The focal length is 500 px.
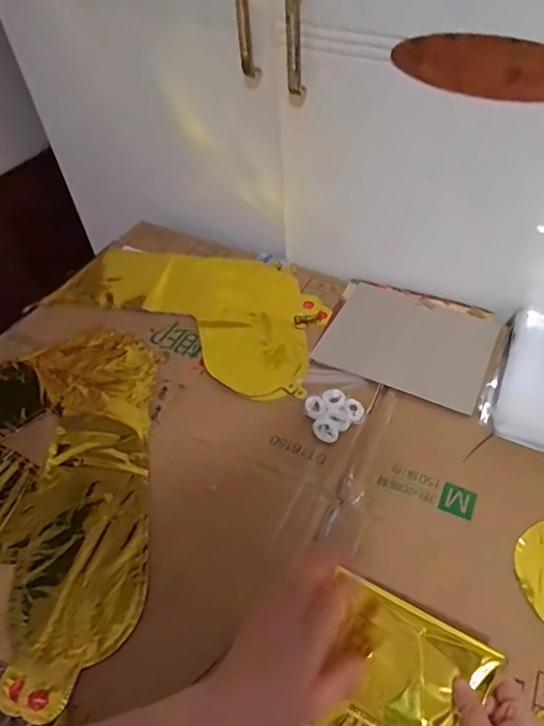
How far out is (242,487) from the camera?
50.1 cm

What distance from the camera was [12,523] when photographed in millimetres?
495

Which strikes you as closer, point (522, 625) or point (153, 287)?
point (522, 625)

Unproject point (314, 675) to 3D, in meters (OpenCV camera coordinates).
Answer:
(0.030, 0.222, 0.334)

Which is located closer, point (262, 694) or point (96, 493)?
point (262, 694)

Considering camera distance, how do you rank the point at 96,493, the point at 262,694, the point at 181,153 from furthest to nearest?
1. the point at 181,153
2. the point at 96,493
3. the point at 262,694

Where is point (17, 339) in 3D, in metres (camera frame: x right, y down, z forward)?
(-0.319, -0.026, 0.680)

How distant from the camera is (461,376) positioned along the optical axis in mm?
644

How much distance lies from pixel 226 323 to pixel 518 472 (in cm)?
39.2

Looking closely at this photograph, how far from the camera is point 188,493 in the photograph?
49.4cm

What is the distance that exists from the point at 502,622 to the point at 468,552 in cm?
6.5

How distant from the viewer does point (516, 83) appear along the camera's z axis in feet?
1.665

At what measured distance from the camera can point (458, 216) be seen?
68.5cm

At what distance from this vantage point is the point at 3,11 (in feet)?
2.864

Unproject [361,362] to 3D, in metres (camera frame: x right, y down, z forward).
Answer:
(0.118, 0.001, 0.646)

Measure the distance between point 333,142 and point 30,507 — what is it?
0.540 metres

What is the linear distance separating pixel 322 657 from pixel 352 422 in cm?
25.7

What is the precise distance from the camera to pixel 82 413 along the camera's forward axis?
0.571 metres

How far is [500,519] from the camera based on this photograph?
0.458m

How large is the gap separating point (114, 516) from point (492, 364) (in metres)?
0.460

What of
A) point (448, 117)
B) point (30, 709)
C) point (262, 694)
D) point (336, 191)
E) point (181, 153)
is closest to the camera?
point (262, 694)

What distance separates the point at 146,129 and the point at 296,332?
0.703m
